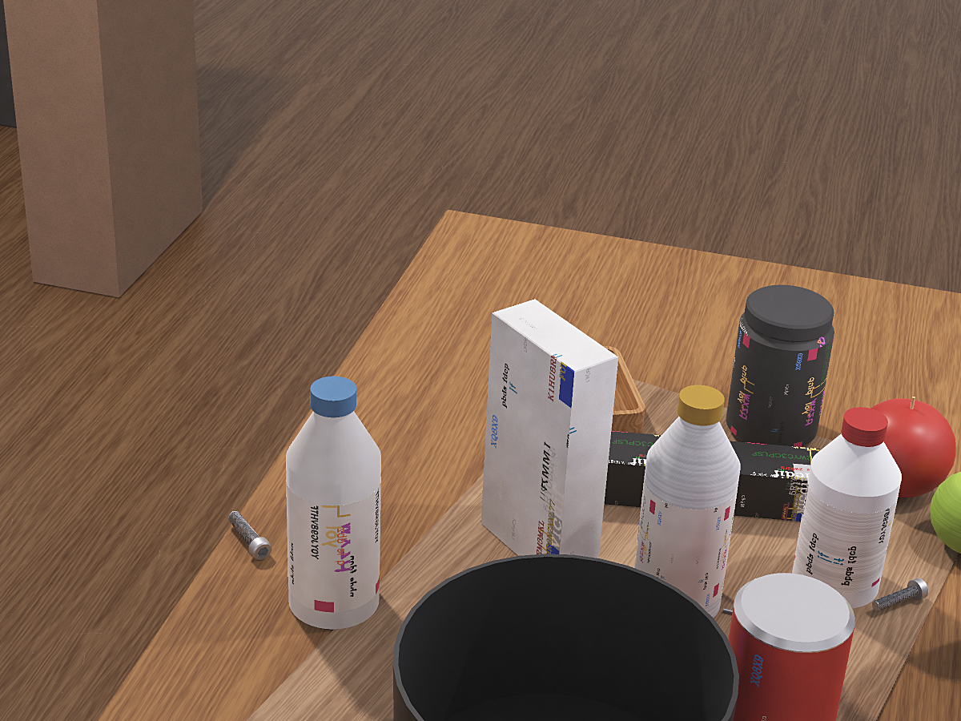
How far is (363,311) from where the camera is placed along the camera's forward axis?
3144mm

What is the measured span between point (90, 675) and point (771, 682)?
143.8 centimetres

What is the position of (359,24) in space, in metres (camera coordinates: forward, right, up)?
(4.405, -0.309, 0.860)

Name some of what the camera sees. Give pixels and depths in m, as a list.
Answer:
- box [546, 433]: 1.186 m

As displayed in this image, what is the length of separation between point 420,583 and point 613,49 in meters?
3.261

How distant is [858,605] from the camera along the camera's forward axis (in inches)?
48.39

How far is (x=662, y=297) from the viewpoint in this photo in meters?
1.613

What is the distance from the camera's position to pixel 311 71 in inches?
162.15

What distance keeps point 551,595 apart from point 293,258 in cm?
227.7

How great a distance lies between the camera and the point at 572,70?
4.194 m

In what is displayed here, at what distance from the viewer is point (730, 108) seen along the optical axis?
13.233 feet

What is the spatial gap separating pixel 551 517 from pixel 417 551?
114 mm

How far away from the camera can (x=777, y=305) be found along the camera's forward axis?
1.360 metres

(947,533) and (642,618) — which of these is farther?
(947,533)

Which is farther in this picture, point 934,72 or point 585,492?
point 934,72

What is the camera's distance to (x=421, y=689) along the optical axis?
1.067 m

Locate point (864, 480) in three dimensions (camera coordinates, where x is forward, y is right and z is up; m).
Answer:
(1.177, 0.263, -0.082)

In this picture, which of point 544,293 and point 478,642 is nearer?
point 478,642
